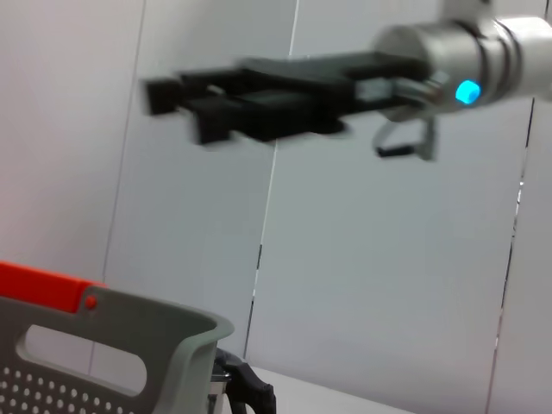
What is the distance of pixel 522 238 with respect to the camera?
2.533 ft

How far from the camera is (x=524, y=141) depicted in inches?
30.59

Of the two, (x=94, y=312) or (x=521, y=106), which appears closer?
(x=94, y=312)

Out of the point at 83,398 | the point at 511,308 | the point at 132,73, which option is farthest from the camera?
the point at 511,308

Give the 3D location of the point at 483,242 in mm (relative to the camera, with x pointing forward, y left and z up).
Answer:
(789, -317, -48)

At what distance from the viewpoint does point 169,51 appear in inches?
23.42

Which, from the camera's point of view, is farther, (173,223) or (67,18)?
(173,223)

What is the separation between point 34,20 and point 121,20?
0.103m

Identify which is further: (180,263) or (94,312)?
(180,263)

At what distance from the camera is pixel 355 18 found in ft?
2.799

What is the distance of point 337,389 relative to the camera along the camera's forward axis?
85.1 centimetres

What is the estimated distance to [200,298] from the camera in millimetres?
742

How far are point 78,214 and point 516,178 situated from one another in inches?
23.97

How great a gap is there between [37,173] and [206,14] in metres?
0.305

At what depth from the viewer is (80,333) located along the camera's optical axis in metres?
0.365

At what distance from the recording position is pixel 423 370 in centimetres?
81.2

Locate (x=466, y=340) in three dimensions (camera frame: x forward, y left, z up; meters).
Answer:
(0.793, -0.293, -0.194)

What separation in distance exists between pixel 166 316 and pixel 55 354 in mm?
234

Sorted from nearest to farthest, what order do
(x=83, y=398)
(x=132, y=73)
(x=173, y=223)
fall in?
(x=83, y=398), (x=132, y=73), (x=173, y=223)

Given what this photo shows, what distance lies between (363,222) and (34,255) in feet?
1.698

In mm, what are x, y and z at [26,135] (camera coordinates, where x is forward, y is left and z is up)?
(447, 205, 63)

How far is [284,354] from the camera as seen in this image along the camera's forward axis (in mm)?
882

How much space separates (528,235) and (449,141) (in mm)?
177
